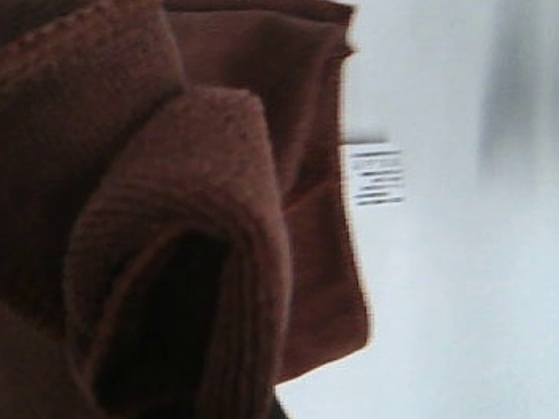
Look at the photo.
At which pixel can you see the label, and how far away, in meters?
(375, 174), 0.317 m
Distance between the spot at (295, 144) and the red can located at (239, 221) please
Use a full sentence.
This image doesn't seem to have a red can in it.
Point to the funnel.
I don't see any funnel in this image.
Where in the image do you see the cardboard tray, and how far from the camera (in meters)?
This photo doesn't show any cardboard tray.
